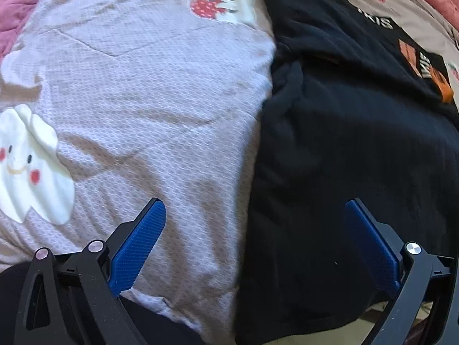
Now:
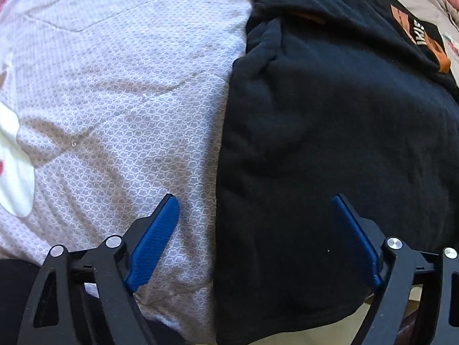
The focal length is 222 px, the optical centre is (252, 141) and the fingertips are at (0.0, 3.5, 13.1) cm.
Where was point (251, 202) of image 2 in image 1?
[276, 222]
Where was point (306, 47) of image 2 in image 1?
[324, 88]
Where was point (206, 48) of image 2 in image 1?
[238, 86]
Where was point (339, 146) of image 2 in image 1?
[349, 176]
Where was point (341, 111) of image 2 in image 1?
[352, 146]
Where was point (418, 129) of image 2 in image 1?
[418, 160]
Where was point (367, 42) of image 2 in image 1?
[376, 80]
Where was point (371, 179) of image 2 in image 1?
[377, 203]
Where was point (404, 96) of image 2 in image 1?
[407, 130]
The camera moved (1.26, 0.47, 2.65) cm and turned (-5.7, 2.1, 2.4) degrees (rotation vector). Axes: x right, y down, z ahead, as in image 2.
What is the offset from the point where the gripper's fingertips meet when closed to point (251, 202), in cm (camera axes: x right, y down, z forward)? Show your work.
Match in image 1: (276, 222)
Lens distortion: small
Without the rotation = (276, 222) rotated by (5.7, -2.1, -2.4) degrees = (270, 197)
Parallax in x = 270 - 251 = 19 px
Pixels from centre = 270 - 252 = 18 px
Depth = (focal length · move right - pixels from centre · move ahead) / parallax = (222 · 1.26 - 18 · 2.65) / 19 = (279.72 - 47.7) / 19 = 232.02 / 19 = 12.2 cm
Right of the camera = (x - centre x) · depth / focal length = (251 - 252) · 12.2 / 222 = -0.1 cm
Down from the camera = (y - centre y) · depth / focal length = (202 - 141) · 12.2 / 222 = 3.4 cm
Offset = (right, down, depth) - fingertips = (-0.1, 3.4, 12.2) - (0.0, 3.5, 13.1) = (-0.1, -0.1, -0.9) cm
Would closing now pinch that exact spot? yes
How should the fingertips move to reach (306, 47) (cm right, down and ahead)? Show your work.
Match in image 1: (324, 88)
Lens distortion: too large to triangulate
Estimated depth ≈ 16.0 cm
Right of the camera ≈ 4.3 cm
Down from the camera ≈ -7.5 cm
Offset = (right, down, depth) - fingertips = (4.3, -7.5, 16.0) - (0.0, 3.5, 13.1) = (4.3, -11.0, 2.9) cm
Would closing now pinch that exact spot? no
